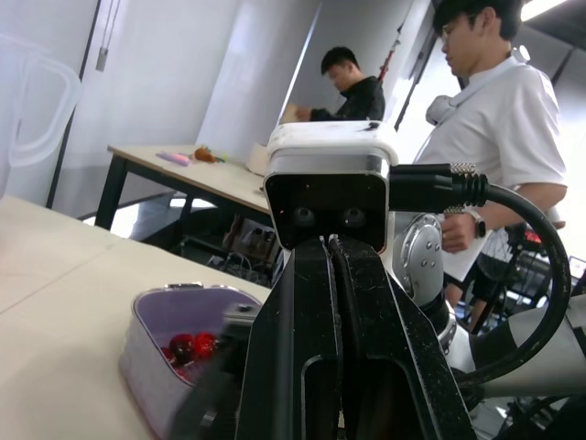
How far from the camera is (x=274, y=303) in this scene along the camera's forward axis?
0.069 meters

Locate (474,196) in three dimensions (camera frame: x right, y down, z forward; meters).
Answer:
(0.060, -0.008, 0.119)

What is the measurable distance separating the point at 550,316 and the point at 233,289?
0.350 metres

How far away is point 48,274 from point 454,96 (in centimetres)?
99.8

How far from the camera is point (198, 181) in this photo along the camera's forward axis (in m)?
1.145

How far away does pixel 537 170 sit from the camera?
0.858m

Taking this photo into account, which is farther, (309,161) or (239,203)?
(239,203)

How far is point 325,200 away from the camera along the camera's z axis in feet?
0.408

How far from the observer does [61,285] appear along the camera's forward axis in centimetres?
43.9

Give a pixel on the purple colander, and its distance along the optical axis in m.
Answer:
[184, 291], 0.405 m

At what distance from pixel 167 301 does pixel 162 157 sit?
3.197 feet

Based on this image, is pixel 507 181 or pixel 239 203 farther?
pixel 239 203

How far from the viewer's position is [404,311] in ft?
0.219

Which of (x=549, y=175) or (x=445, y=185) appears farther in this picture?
(x=549, y=175)

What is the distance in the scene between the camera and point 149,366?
0.302 m

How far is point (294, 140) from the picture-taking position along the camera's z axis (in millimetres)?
125

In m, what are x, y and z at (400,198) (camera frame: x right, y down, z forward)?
(0.036, -0.008, 0.123)

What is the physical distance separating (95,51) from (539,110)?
1.251 meters
